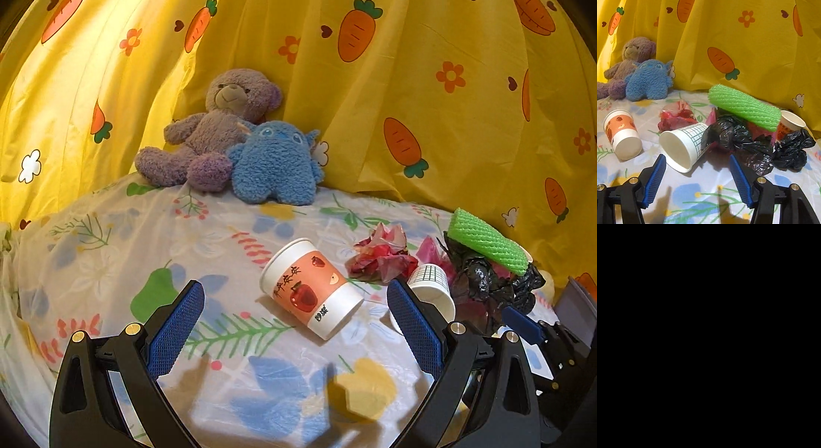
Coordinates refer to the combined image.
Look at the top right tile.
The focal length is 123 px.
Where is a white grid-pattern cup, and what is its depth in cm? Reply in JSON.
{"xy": [685, 146], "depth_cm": 15.8}
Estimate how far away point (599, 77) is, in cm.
48.1
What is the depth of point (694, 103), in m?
0.41
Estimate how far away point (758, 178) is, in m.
0.07
